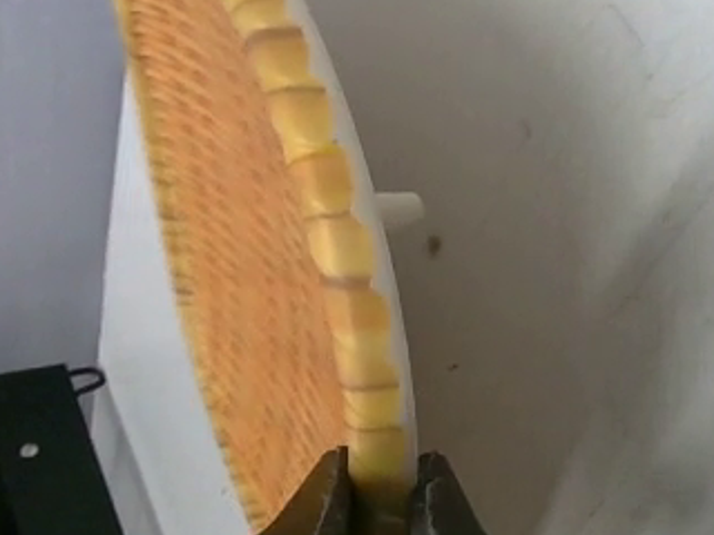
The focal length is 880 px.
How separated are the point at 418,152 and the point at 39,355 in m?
0.450

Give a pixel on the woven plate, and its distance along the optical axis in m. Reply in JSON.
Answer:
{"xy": [262, 232], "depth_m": 0.226}

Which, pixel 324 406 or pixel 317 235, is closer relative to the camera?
pixel 317 235

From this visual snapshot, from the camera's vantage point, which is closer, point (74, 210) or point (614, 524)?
point (614, 524)

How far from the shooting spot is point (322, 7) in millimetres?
249

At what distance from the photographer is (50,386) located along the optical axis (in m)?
0.522

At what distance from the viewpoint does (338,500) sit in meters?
0.117

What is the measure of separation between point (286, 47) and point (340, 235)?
1.14 inches

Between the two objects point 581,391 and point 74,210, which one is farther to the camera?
point 74,210

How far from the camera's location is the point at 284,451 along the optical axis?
0.232 metres

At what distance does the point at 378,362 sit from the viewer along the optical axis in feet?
0.415

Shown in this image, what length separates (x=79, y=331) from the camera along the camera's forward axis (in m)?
0.593

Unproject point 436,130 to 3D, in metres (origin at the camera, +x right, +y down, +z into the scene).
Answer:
(0.019, -0.031, 0.208)

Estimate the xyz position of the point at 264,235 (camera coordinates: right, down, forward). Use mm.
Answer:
(-23, -8, 225)

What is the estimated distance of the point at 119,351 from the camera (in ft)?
1.656

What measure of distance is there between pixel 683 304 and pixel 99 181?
1.344 feet

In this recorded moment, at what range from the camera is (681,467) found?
0.151m

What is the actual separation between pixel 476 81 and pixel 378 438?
0.309 feet
